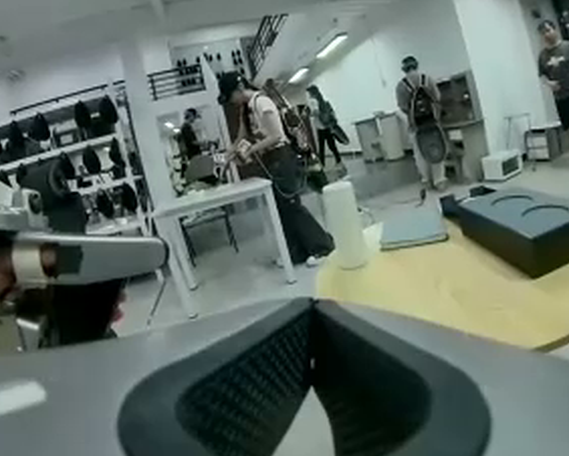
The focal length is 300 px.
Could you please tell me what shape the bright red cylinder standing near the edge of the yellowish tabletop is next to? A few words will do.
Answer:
The cylinder is white, not red.
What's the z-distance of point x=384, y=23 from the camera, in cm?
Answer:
385.7 cm.
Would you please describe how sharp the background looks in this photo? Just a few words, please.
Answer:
Somewhat blurry and grainy.
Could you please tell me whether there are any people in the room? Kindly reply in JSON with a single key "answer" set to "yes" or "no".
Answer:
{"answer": "yes"}
